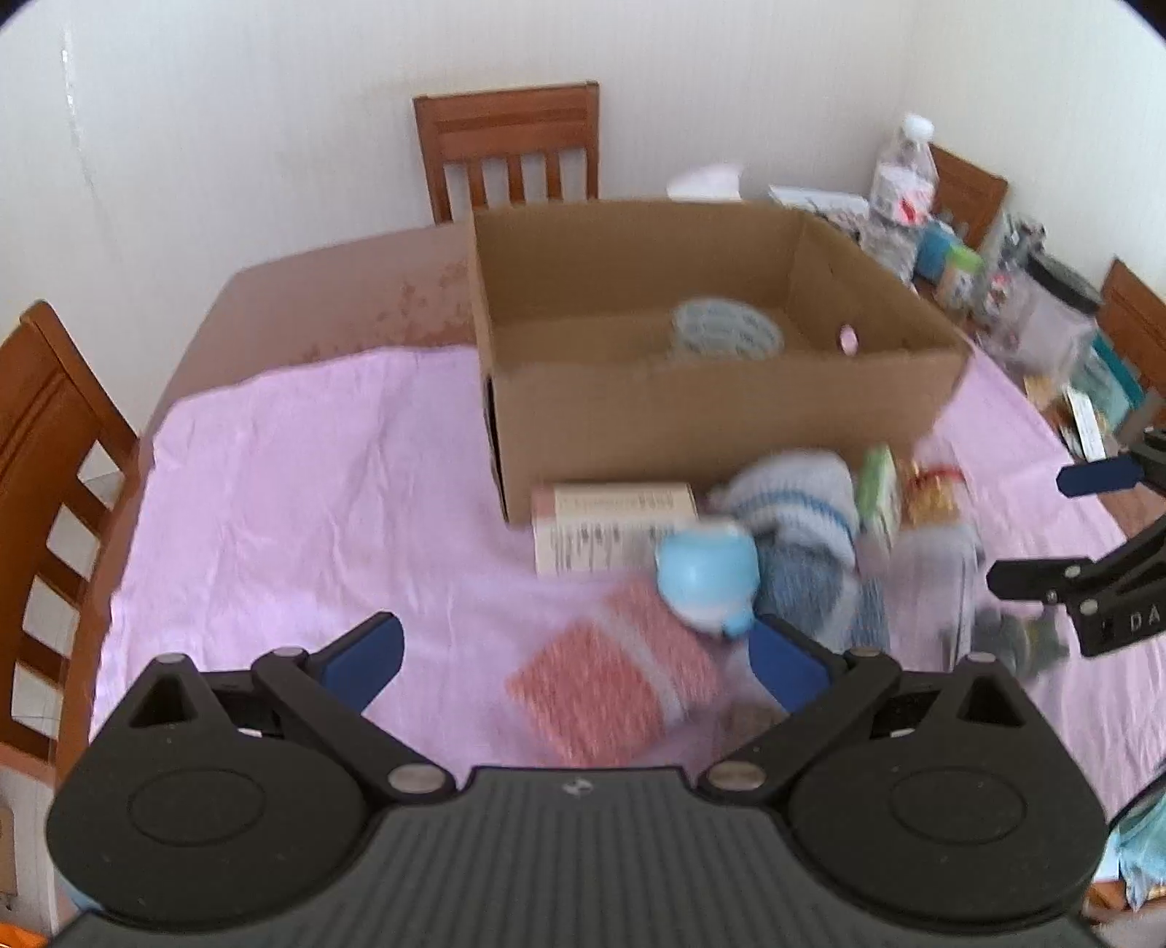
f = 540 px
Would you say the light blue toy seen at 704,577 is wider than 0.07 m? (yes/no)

No

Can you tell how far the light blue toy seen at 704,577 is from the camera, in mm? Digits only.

219

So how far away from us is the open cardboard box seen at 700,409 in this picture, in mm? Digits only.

252

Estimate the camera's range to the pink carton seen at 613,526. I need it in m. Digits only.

0.260

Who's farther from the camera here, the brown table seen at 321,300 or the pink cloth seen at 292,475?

brown table

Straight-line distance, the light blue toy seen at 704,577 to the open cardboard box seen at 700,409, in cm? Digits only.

8.1

